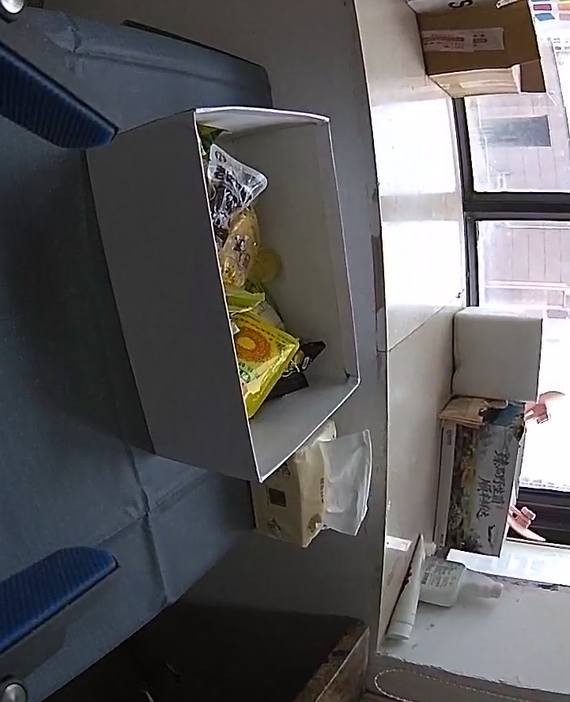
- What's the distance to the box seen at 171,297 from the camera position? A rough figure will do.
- 0.35 metres
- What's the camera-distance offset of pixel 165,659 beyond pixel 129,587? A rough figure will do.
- 0.71 metres
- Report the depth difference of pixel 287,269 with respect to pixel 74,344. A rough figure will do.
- 0.17 metres
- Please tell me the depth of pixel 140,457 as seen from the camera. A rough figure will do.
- 0.42 metres
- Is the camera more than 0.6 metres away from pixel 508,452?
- yes
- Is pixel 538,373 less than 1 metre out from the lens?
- yes
